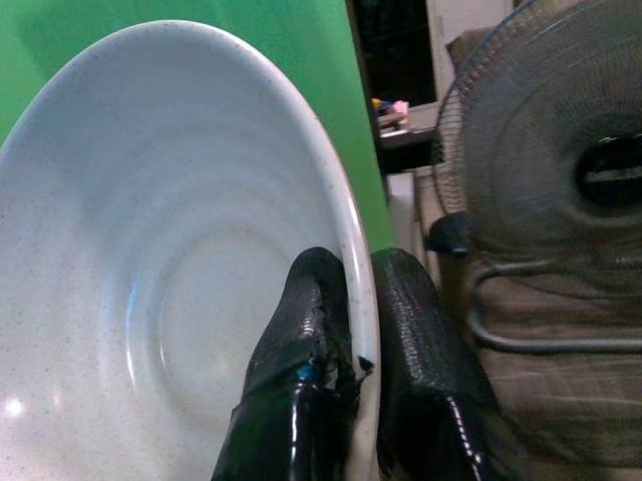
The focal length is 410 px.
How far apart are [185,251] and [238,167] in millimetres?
40

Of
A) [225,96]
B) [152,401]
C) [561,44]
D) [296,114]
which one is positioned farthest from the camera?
[561,44]

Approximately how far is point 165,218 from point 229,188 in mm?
33

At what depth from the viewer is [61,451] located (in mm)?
137

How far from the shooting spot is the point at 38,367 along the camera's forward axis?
0.15m

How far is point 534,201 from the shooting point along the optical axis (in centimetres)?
51.7

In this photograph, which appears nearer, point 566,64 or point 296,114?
point 296,114

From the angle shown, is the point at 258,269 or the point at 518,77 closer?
the point at 258,269

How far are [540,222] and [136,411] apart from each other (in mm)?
527

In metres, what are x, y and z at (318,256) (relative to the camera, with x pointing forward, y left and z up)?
(0.081, 0.001, -0.004)

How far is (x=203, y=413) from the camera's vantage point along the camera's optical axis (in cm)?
13.0

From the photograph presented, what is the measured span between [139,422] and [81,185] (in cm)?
8.6

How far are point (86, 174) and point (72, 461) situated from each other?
0.10 m

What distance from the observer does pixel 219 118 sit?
0.12 metres

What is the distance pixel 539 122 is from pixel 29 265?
509 millimetres

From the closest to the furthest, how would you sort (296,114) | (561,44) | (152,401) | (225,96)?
(296,114), (225,96), (152,401), (561,44)

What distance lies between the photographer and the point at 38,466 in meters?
0.14

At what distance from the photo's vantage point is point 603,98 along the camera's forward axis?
450mm

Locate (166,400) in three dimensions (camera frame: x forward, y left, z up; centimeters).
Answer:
(13.9, 5.3, -5.7)

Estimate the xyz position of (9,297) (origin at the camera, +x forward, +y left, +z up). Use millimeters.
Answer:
(146, 112, -22)

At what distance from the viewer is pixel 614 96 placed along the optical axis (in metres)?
0.45

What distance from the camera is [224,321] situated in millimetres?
132

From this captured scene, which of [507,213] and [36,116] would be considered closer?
[36,116]
